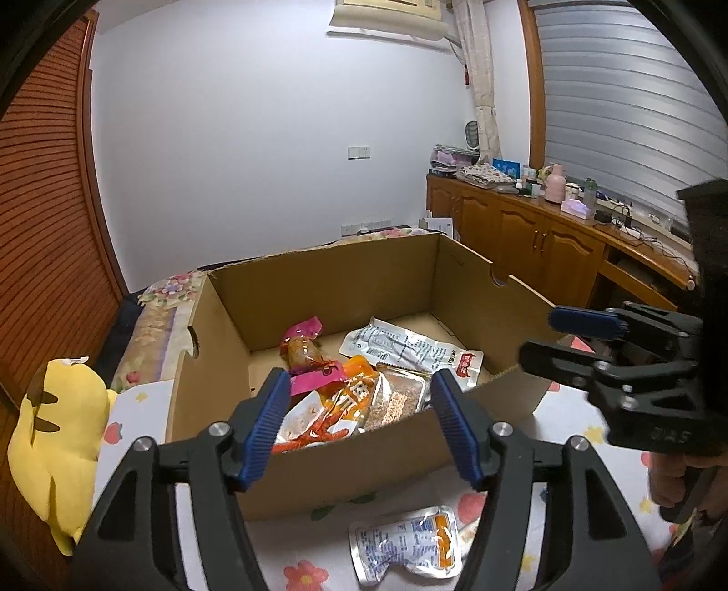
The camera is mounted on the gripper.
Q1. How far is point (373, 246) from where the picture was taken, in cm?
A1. About 33.4cm from the camera.

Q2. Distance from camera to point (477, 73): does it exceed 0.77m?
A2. Yes.

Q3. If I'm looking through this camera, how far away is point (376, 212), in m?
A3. About 2.123m.

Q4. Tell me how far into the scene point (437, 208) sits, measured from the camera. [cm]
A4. Point (437, 208) sits about 208.7cm away.

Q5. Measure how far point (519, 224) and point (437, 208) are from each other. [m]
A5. roughly 0.844m

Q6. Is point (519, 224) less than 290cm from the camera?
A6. Yes.

